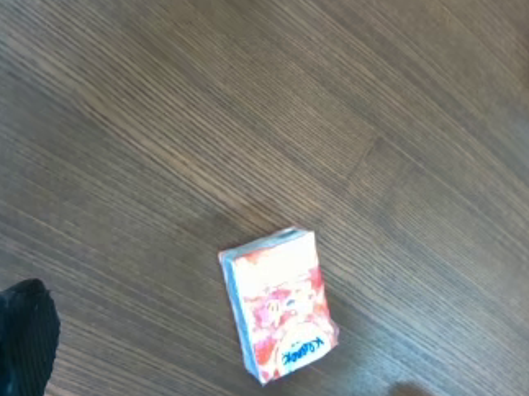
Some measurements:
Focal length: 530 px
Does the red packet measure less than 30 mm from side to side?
no

